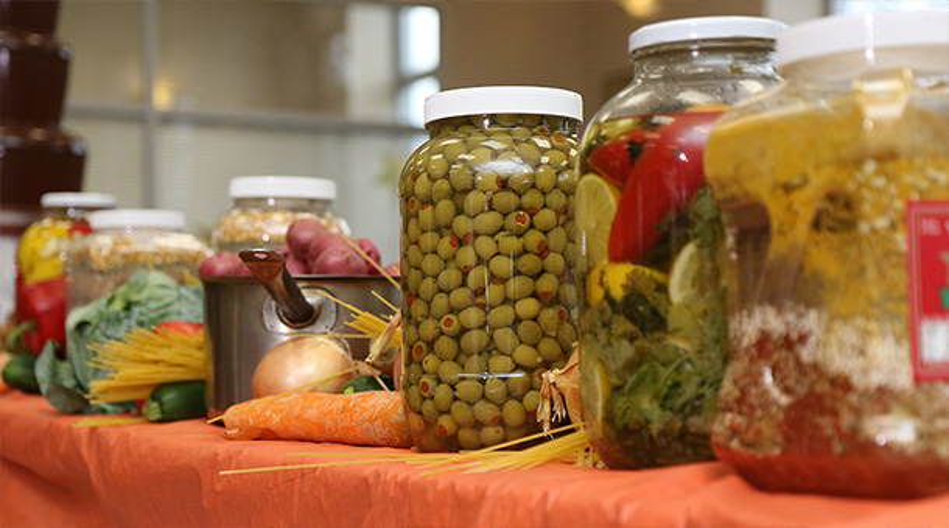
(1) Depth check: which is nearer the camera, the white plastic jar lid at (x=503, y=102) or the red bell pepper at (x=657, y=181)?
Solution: red bell pepper
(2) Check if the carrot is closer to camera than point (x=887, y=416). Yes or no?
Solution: no
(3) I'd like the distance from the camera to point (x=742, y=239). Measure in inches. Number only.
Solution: 36.5
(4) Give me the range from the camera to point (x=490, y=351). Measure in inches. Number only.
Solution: 43.3
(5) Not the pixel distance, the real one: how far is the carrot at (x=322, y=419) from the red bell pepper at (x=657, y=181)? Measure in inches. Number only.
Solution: 15.1
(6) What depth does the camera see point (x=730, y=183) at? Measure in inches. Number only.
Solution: 36.4
